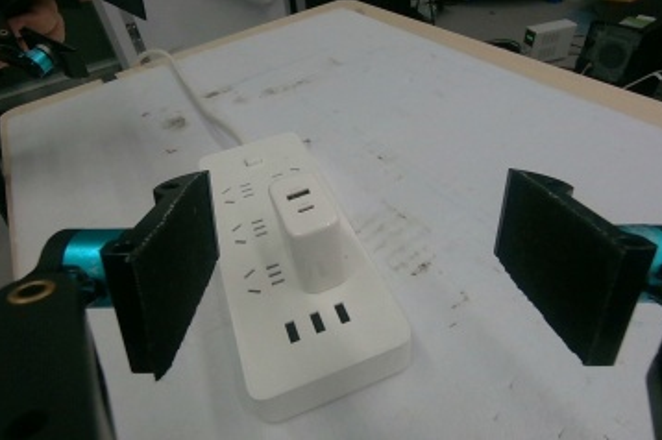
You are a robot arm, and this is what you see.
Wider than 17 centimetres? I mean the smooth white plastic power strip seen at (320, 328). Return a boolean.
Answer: False
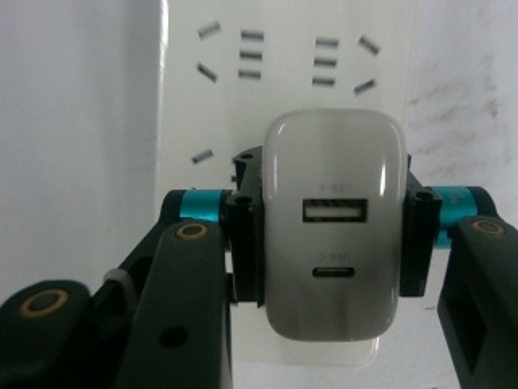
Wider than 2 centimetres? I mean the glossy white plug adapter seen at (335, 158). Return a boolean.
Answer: True
